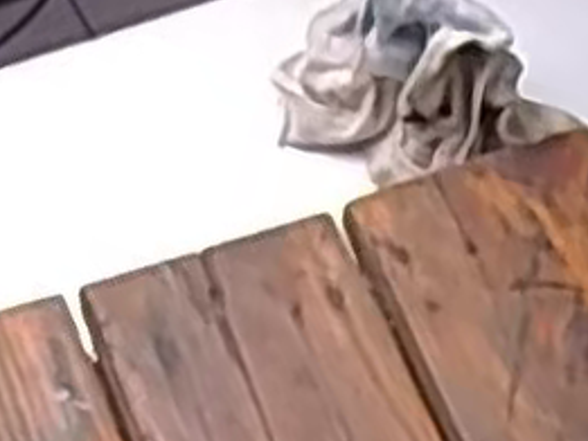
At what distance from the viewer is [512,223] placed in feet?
1.826

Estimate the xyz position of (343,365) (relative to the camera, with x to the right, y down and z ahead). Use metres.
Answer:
(0.016, 0.048, 0.525)

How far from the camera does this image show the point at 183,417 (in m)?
0.514

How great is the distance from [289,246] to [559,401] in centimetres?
10.6

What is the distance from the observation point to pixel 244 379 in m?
0.519

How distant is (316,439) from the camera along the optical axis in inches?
19.93

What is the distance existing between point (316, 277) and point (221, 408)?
0.057 metres

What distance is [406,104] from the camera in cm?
60.7

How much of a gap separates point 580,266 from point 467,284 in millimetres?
40

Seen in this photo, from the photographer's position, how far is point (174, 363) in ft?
1.738

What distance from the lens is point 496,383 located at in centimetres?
52.2

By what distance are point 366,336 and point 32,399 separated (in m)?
0.109

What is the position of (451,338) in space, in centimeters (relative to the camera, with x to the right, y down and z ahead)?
(5.3, 3.9, 53.2)

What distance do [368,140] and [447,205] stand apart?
0.236ft

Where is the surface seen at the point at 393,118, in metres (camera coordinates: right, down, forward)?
(0.038, -0.039, 0.614)

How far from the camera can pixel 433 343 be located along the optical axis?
531mm

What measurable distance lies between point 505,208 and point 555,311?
45 millimetres

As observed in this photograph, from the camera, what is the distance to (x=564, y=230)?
0.554 meters
